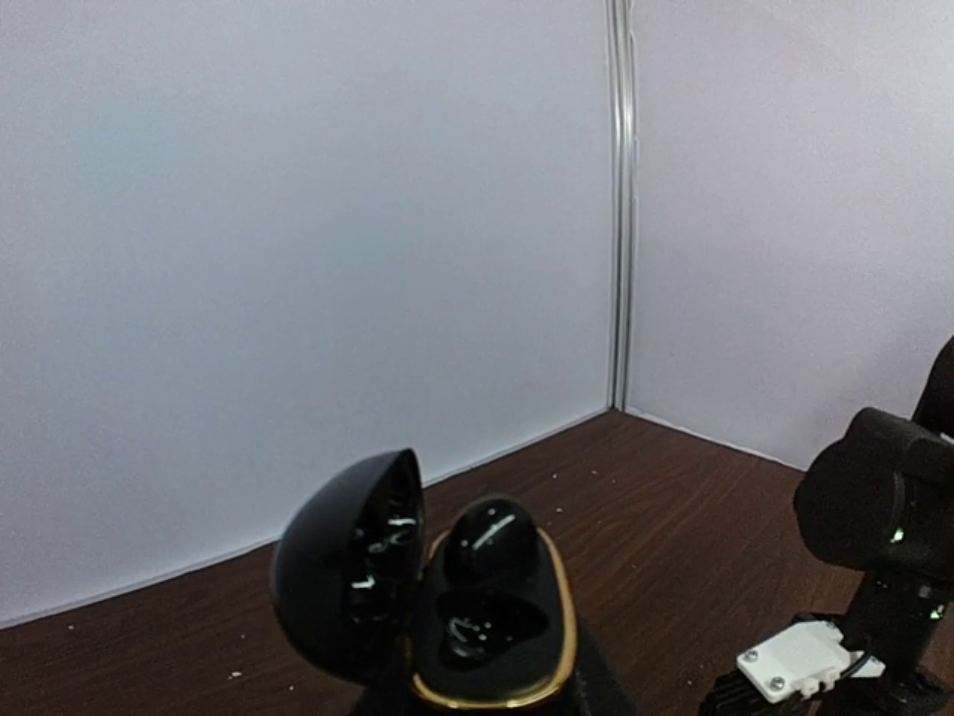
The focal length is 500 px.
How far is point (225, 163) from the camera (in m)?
0.44
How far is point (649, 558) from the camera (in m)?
0.50
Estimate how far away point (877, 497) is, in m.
0.16
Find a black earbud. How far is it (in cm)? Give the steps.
Location: (492, 540)
Endpoints: (446, 550), (534, 527)
Size in pixels = sqrt((534 - 446)^2 + (550 - 527)^2) = 91 px
Real size ≈ 1.5 cm
Distance from the camera = focal length * real size / size in pixels = 500 * 1.5 / 91 = 8.2 cm
